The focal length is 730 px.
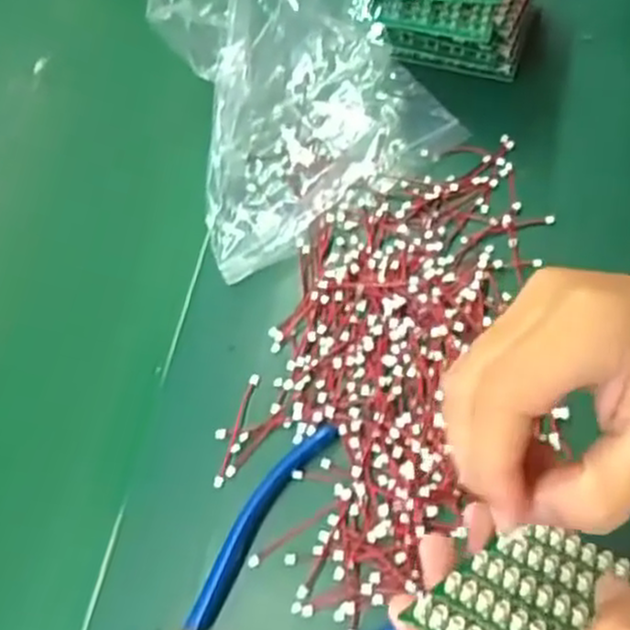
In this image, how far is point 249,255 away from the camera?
45.6cm

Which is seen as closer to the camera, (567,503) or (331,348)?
(567,503)

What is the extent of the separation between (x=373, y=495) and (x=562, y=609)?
12.7cm

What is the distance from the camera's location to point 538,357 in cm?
21.9

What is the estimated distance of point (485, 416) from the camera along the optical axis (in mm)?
225

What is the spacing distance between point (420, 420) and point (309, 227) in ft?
0.437

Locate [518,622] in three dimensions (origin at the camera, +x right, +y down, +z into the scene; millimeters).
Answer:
(76, 107, 283)

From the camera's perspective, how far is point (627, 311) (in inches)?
8.67

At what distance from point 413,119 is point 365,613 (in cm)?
28.4

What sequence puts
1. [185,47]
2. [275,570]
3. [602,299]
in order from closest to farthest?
[602,299] → [275,570] → [185,47]

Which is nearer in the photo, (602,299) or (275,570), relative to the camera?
(602,299)

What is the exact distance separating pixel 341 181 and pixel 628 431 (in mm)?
275

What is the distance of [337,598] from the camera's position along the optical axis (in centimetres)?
39.0

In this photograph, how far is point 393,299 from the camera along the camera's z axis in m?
0.421

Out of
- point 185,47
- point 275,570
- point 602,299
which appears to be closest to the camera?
point 602,299

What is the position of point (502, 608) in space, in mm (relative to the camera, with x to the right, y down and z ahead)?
(71, 104, 289)

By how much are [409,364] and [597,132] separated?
22.4 centimetres

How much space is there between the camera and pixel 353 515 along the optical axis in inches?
15.74

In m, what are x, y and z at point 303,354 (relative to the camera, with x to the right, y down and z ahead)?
(-0.003, 0.019, 0.432)

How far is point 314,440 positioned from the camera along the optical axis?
1.353 feet

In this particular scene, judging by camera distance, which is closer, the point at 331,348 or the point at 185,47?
the point at 331,348

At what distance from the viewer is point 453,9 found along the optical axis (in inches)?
15.74

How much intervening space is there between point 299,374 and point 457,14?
0.226 meters
